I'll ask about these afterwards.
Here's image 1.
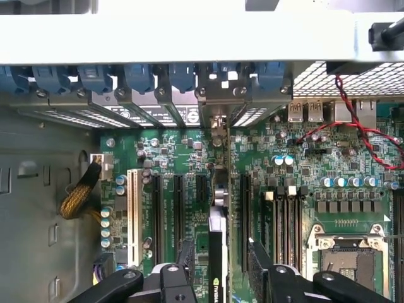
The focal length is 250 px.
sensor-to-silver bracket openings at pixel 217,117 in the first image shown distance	0.165 m
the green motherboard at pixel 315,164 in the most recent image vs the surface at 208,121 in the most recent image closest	the surface at 208,121 in the most recent image
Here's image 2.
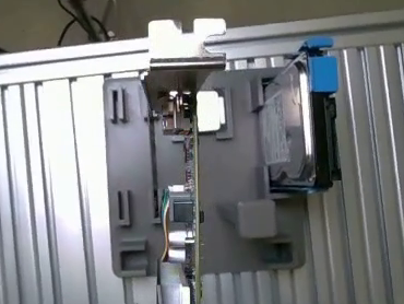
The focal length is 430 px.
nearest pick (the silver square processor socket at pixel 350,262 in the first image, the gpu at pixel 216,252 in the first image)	the gpu
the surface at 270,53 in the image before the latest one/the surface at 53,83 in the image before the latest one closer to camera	the surface at 270,53 in the image before the latest one
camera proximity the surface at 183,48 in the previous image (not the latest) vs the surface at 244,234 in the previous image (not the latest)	the surface at 183,48 in the previous image (not the latest)
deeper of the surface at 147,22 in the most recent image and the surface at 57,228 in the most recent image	the surface at 147,22 in the most recent image
